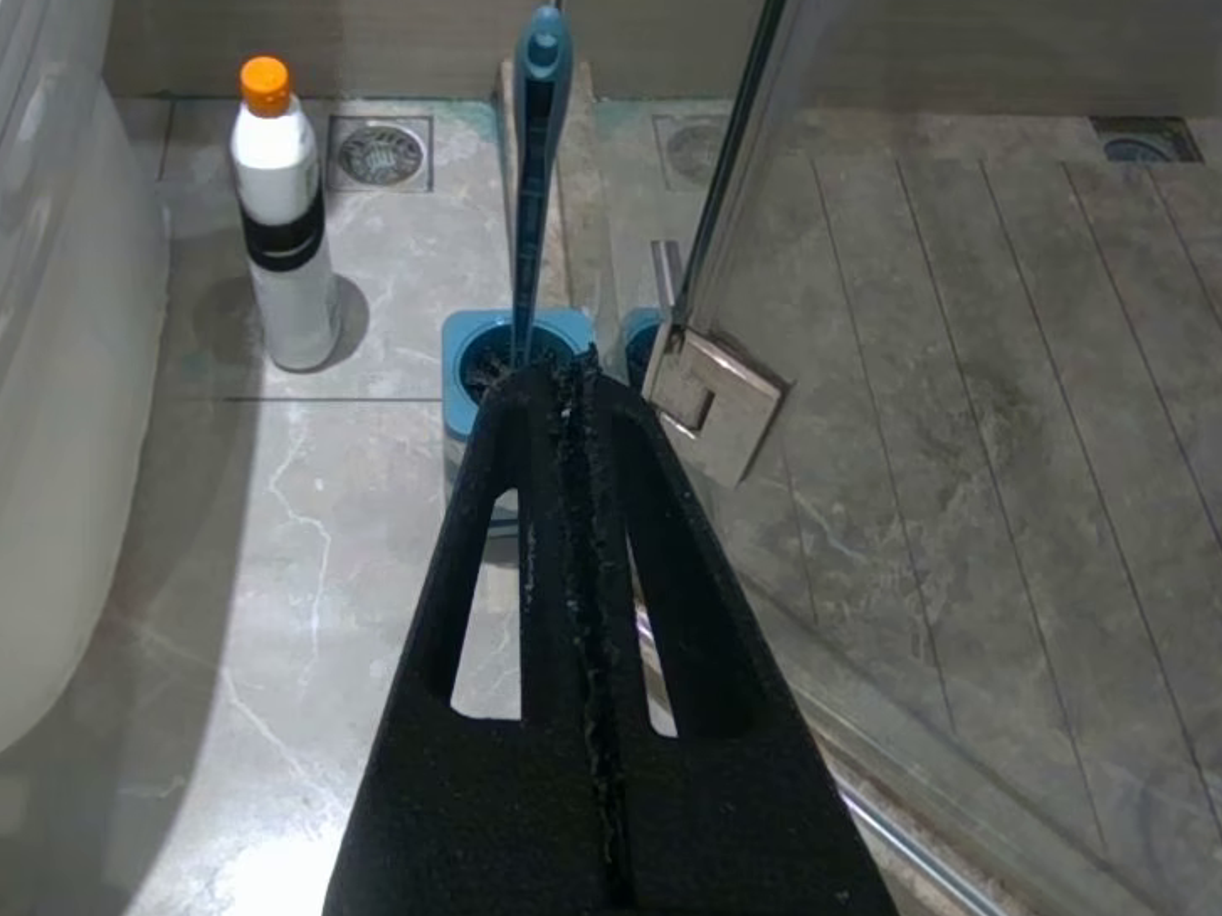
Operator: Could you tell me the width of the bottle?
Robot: 5.3cm
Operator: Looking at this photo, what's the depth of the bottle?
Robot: 66.5cm
